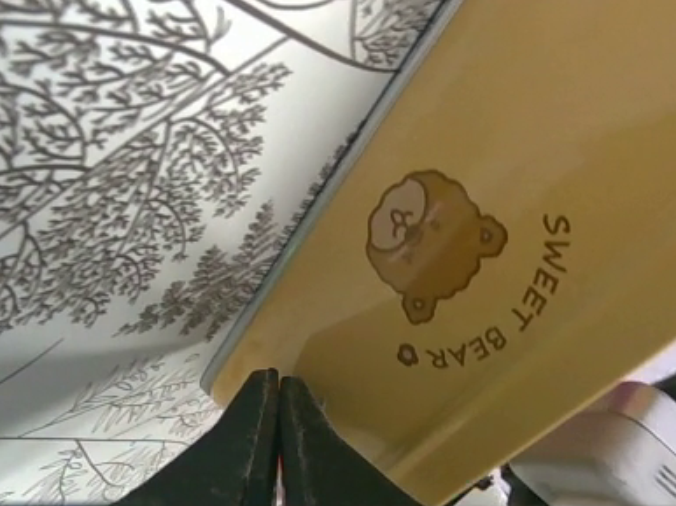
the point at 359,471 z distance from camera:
0.089 m
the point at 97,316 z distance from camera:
0.101 m
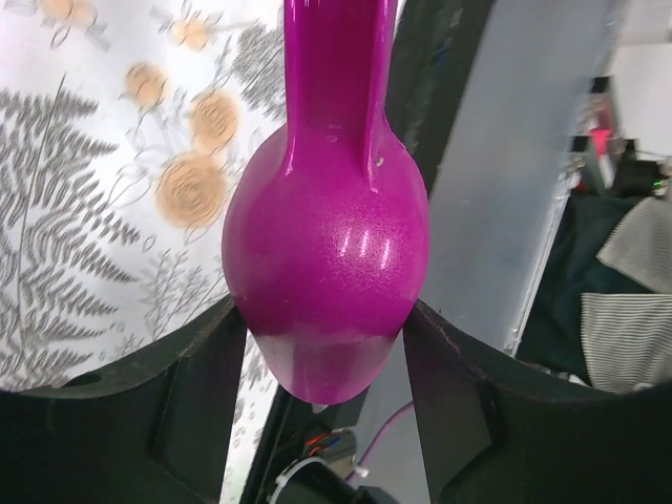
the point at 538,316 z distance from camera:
0.830 m
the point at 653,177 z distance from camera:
0.886 m
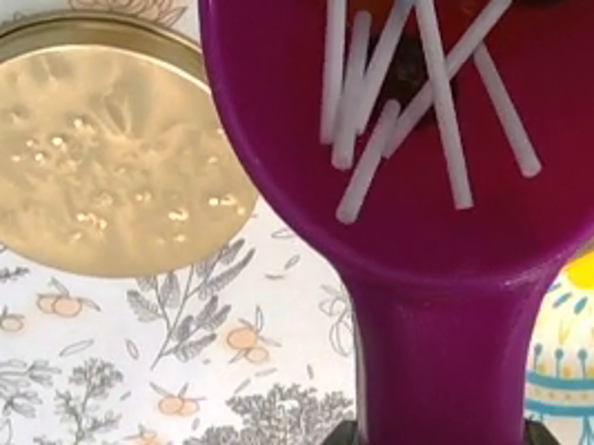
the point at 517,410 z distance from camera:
0.111 m
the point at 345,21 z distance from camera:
0.119 m
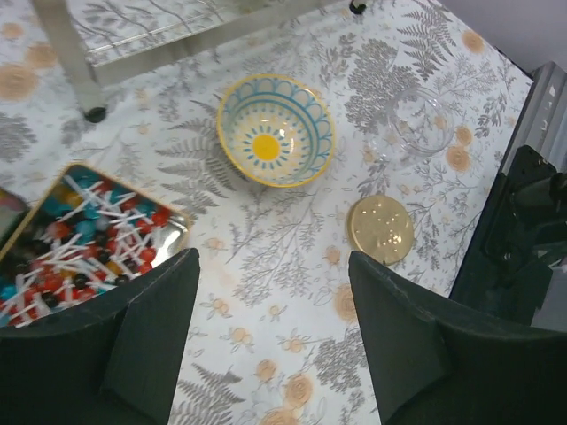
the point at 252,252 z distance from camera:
0.364 m
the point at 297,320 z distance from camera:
0.361 m
